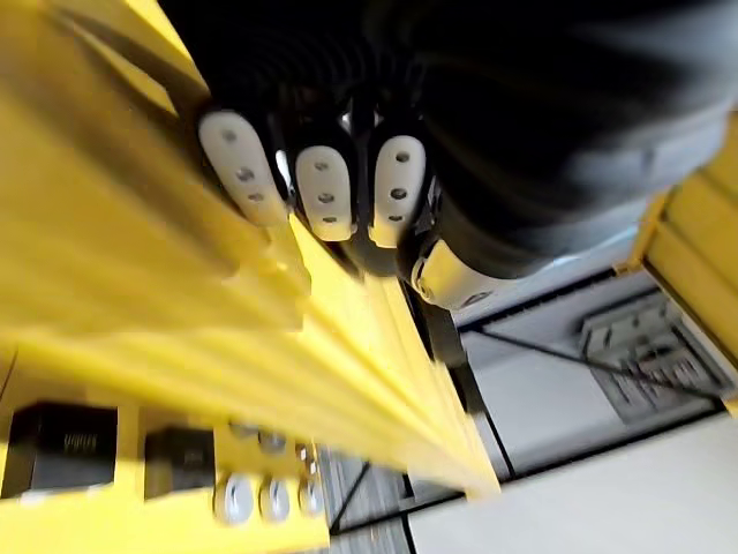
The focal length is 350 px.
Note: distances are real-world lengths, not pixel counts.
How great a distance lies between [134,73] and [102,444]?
0.389ft

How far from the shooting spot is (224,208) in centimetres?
8.6

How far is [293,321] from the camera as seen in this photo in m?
0.09

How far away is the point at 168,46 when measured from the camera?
0.08m

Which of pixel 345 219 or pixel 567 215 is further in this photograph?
pixel 345 219

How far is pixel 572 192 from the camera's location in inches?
1.95

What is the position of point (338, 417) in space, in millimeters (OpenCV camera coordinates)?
(-14, 43, 112)

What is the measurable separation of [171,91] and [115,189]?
0.132 ft

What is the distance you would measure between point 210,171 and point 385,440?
0.369 ft

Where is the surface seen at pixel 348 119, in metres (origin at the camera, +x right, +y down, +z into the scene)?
(-0.007, -0.039, 0.081)

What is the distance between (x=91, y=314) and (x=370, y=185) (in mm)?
66

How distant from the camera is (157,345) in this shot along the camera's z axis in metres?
0.07

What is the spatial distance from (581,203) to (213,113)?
0.07m

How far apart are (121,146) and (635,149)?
0.08 metres

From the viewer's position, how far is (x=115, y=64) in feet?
0.24

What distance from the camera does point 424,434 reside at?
0.16 m

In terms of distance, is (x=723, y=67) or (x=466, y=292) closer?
(x=723, y=67)

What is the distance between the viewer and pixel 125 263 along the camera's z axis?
0.06m

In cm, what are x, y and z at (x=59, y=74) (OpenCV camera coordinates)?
(-5.5, -3.6, 5.8)

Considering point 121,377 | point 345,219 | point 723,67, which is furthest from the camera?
point 345,219

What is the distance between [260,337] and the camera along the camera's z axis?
8.0 centimetres

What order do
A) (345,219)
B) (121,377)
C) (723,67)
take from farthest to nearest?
1. (345,219)
2. (121,377)
3. (723,67)
